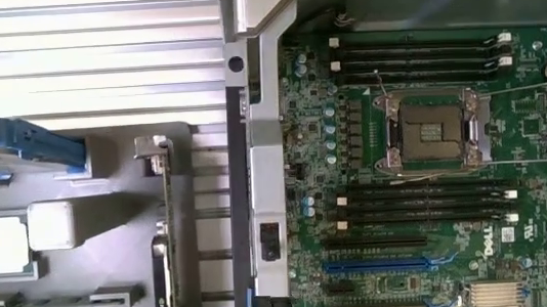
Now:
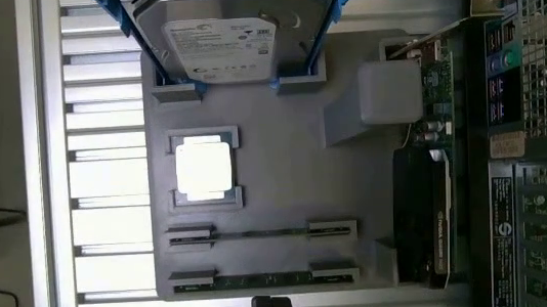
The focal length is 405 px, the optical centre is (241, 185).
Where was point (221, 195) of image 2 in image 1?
[20, 269]
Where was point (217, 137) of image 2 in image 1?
[16, 219]
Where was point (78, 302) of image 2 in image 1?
out of view
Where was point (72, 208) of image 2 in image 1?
out of view
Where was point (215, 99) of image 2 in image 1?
[18, 185]
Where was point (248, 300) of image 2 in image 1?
out of view
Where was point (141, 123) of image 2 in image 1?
out of view
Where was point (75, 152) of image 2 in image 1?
out of view
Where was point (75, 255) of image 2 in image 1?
out of view
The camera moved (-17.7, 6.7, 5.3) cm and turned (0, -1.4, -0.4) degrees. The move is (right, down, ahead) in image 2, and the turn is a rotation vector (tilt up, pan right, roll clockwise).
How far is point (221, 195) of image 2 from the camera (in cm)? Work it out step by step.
Same point in image 1: (20, 269)
Lens distortion: small
Without the rotation = (20, 269) rotated by (0, 1.4, 0.4) degrees = (32, 266)
Shift in x = 32 - 221 = -189 px
Pixels from centre = 32 - 241 = -209 px
Depth = (focal length * move right - pixels from centre * move ahead) / shift = (405 * (-17.7) - (-209) * 5.3) / (-189) = (-7168.5 - (-1107.7)) / (-189) = -6060.8 / (-189) = 32.1 cm
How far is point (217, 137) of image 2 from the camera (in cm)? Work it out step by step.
Same point in image 1: (16, 219)
Lens distortion: small
Without the rotation = (16, 219) rotated by (0, 1.4, 0.4) degrees = (29, 217)
Shift in x = 29 - 217 = -188 px
Pixels from centre = 29 - 241 = -212 px
Depth = (focal length * move right - pixels from centre * move ahead) / shift = (405 * (-17.7) - (-212) * 5.3) / (-188) = (-7168.5 - (-1123.6)) / (-188) = -6044.9 / (-188) = 32.2 cm
